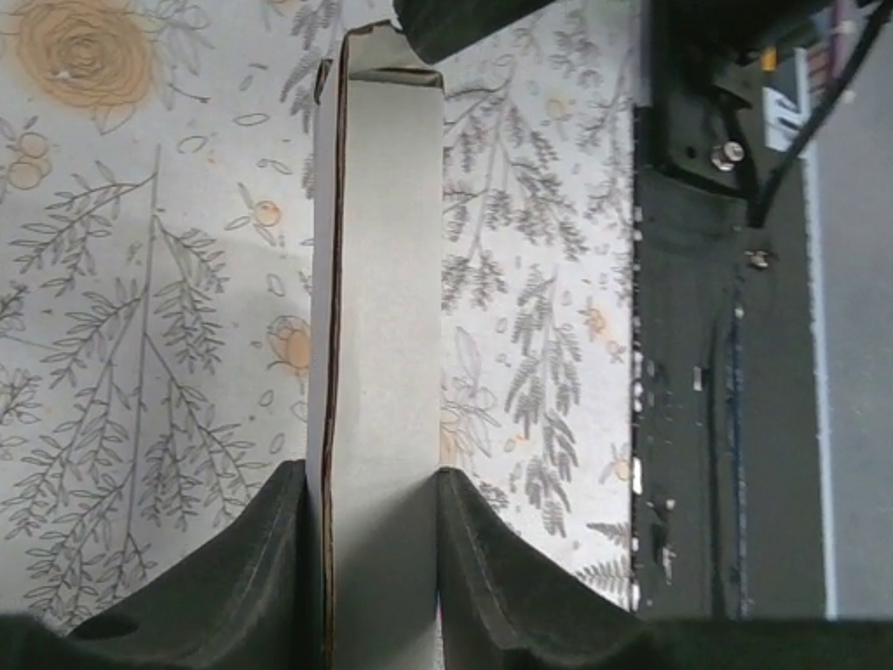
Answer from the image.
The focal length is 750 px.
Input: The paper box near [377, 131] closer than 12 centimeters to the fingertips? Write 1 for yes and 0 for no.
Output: 1
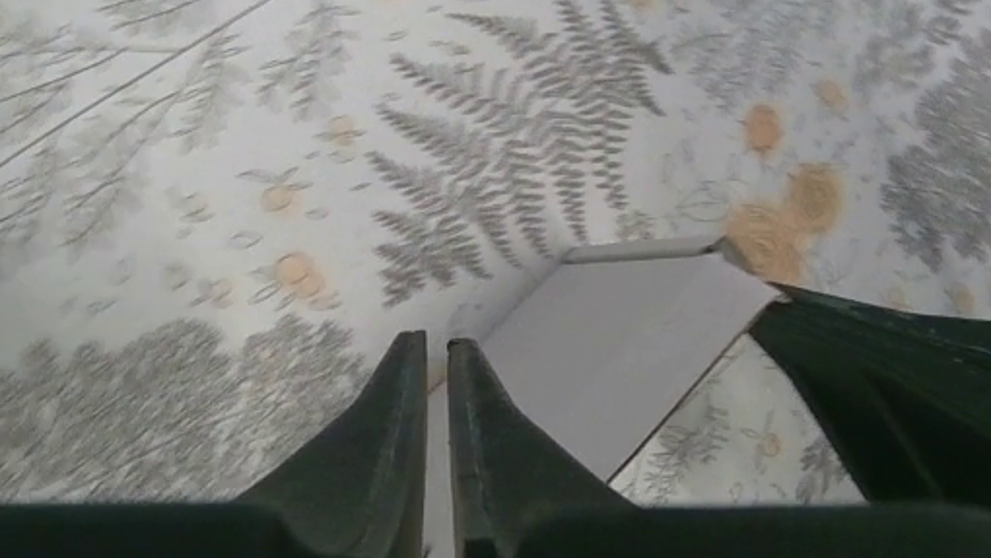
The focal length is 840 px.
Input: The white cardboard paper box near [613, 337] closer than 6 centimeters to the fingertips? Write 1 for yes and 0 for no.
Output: 0
